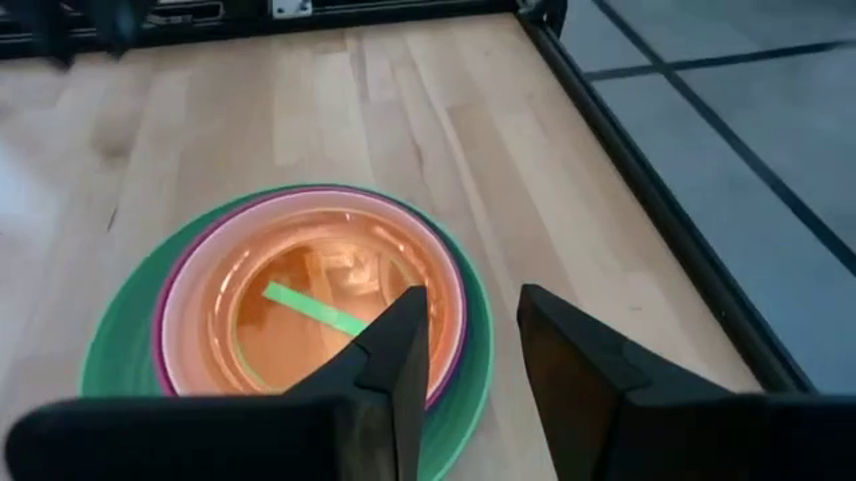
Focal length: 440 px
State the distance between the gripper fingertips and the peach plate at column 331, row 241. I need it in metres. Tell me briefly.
Close to 0.223 metres.
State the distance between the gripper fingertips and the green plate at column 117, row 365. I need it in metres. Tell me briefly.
Close to 0.262 metres.
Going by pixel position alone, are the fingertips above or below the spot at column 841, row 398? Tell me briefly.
The fingertips appear above the spot at column 841, row 398 in the image.
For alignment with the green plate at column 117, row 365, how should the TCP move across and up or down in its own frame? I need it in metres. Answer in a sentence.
It's 0.203 metres to the left and 0.110 metres down in the gripper's frame.
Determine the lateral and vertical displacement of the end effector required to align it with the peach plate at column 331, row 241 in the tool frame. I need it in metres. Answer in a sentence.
The alignment correction needed for the peach plate at column 331, row 241 in the gripper's frame is 0.082 metres to the left and 0.056 metres down.
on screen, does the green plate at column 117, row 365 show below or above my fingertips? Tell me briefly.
The green plate at column 117, row 365 appears below the fingertips in the image.
